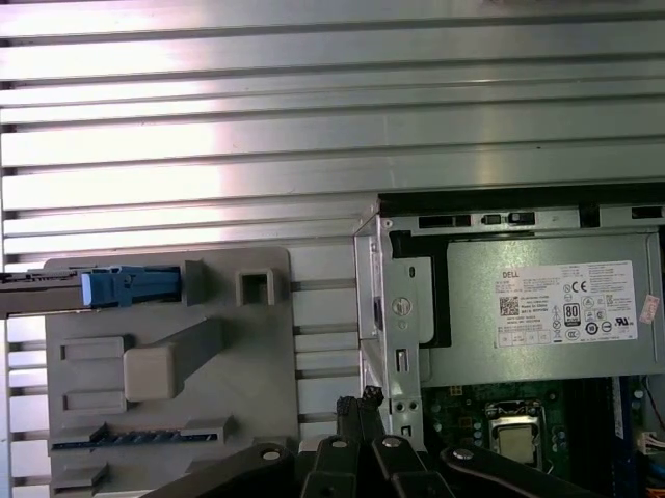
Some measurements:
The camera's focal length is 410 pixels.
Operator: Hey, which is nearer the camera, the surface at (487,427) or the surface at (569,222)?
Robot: surface at (569,222)
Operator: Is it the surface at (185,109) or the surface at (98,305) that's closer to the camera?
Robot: surface at (98,305)
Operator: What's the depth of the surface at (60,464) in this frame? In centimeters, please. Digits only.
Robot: 35.3
